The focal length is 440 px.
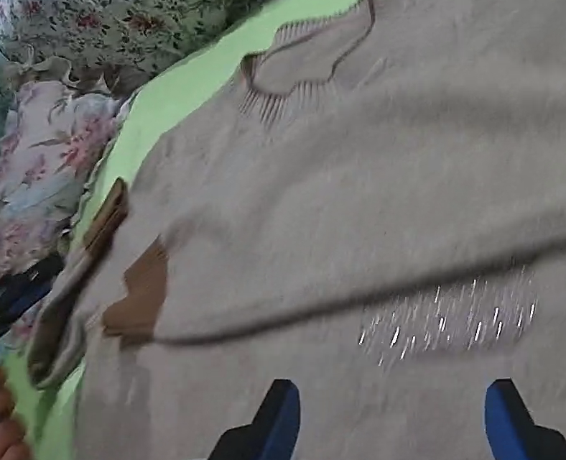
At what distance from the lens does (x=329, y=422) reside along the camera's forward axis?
0.177 meters

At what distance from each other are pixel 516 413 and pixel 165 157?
40.1cm

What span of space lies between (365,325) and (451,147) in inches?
3.94

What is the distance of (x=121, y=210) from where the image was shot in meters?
0.454

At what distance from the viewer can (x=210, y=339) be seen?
0.266 meters

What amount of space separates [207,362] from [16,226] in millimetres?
483

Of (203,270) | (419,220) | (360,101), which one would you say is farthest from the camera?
(203,270)

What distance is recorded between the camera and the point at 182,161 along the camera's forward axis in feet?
1.330

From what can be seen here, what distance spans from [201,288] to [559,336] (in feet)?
0.747

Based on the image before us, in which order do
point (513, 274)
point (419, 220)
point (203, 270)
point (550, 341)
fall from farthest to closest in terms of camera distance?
point (203, 270), point (419, 220), point (513, 274), point (550, 341)

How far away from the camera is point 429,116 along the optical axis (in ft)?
0.759

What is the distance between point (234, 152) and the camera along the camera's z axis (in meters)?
0.353

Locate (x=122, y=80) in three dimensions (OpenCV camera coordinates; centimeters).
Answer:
(-26.1, -23.4, 63.7)

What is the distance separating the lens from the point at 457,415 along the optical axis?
14.1 cm

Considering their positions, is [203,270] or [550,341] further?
[203,270]

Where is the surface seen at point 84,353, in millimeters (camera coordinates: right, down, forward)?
(-212, 119, 413)

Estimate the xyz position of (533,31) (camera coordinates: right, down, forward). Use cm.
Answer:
(13.1, -11.7, 20.0)

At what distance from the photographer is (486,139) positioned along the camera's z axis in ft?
0.651

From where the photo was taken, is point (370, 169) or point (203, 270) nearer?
point (370, 169)

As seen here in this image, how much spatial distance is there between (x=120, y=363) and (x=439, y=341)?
0.888ft

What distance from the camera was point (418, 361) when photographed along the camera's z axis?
0.164 m

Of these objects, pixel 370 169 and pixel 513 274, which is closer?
pixel 513 274

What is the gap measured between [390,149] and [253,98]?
0.518ft
